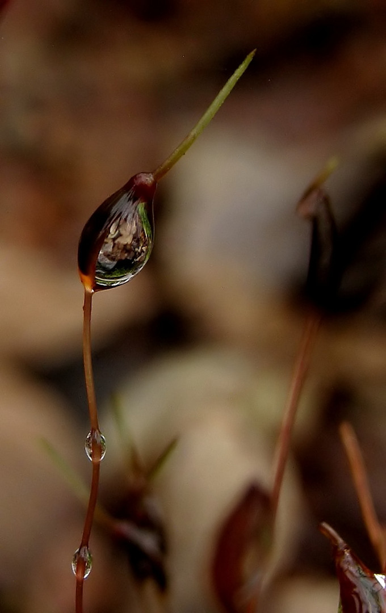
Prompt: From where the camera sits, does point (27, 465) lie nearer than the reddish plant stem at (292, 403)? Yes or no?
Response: No

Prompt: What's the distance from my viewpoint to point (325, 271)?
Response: Approximately 6.3 centimeters.

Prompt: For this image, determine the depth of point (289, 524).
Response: About 8.4 centimeters from the camera.

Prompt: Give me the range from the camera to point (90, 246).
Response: About 4.9 centimeters.

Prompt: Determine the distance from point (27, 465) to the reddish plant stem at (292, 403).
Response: roughly 3.1 centimeters

